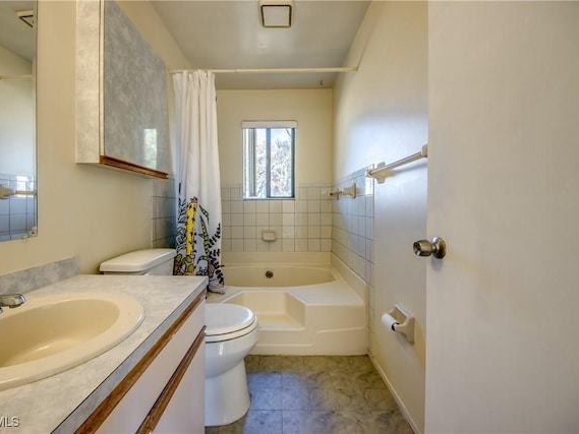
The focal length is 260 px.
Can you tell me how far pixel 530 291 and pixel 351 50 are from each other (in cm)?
231

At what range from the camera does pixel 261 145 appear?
300cm

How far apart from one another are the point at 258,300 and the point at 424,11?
1.98 meters

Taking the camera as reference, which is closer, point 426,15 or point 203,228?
point 426,15

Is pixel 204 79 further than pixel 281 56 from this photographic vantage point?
No

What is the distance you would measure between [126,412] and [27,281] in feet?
2.08

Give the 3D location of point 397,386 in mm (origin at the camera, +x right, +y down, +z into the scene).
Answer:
(560, 893, 1411)

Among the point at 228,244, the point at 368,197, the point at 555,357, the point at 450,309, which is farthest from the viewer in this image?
the point at 228,244

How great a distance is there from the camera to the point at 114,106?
1.11 metres

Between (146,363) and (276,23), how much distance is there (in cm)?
213

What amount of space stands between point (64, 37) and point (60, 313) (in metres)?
1.03

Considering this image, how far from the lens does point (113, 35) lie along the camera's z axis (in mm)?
1116

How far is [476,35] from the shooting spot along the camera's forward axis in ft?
1.73

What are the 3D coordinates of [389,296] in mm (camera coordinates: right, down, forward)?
(549, 443, 1495)

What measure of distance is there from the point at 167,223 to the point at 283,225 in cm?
132

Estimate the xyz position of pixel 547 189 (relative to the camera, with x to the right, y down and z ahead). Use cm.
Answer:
(37, -4, 40)

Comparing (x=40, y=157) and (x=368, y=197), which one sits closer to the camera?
(x=40, y=157)

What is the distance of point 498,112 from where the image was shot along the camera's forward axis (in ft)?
1.58

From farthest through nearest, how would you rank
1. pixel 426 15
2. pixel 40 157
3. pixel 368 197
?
pixel 368 197, pixel 426 15, pixel 40 157

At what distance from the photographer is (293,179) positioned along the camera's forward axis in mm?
2990

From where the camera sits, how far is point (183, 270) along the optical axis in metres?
1.73

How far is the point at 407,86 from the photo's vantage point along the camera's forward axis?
124 cm

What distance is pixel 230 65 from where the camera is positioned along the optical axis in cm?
243
